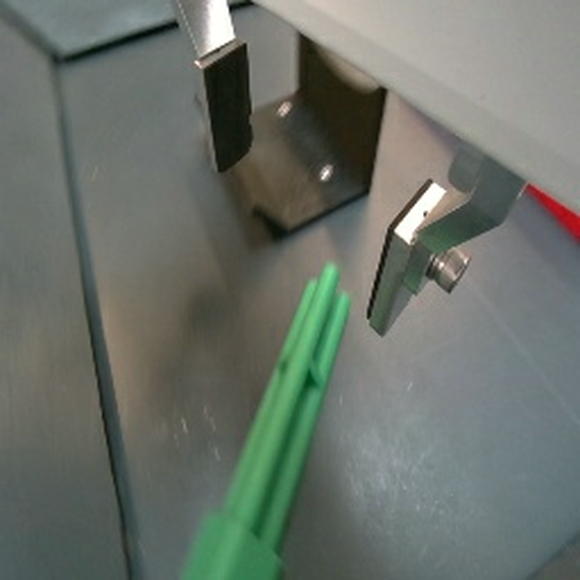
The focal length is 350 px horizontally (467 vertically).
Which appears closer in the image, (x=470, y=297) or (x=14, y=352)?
(x=14, y=352)

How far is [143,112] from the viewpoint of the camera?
13.89 inches

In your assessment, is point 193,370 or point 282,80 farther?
point 282,80

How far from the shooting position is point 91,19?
15.63 inches

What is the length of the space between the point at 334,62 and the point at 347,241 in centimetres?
10.7

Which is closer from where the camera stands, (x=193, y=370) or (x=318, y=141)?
(x=193, y=370)

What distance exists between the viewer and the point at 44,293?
0.22m

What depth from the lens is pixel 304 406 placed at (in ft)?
0.66

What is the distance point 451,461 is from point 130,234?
0.26 m

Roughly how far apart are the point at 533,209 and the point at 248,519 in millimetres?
280

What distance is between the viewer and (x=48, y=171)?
288 millimetres

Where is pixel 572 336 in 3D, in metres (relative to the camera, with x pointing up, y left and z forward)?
(-0.023, -0.190, 0.230)

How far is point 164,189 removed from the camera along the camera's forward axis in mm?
302

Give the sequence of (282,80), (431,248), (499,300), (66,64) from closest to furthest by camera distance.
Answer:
(431,248) < (499,300) < (282,80) < (66,64)

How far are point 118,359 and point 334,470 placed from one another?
0.15 m

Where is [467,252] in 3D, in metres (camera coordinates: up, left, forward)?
(0.021, -0.138, 0.263)

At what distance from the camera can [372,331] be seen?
23.6cm

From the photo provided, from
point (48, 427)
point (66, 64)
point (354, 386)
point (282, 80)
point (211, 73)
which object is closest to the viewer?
point (211, 73)

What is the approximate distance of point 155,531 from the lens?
0.609 feet

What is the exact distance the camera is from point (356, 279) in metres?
0.26

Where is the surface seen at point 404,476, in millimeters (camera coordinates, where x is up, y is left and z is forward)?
(-78, -67, 195)

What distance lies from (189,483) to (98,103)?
1.028 feet

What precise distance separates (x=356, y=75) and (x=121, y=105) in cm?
24.3
